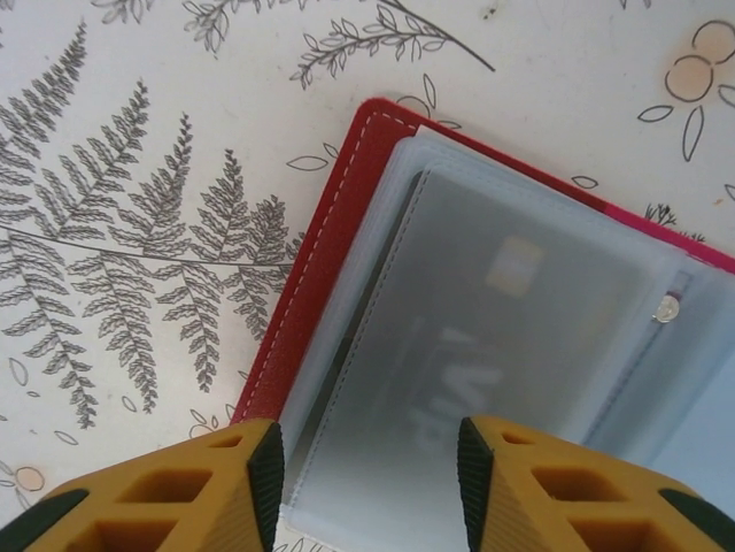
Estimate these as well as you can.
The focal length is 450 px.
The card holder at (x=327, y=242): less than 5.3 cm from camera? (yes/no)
No
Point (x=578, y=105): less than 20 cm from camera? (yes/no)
Yes
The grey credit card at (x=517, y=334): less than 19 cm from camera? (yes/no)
Yes
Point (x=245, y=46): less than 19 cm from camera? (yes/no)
Yes
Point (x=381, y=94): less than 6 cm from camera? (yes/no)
No
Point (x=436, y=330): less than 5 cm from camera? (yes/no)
No
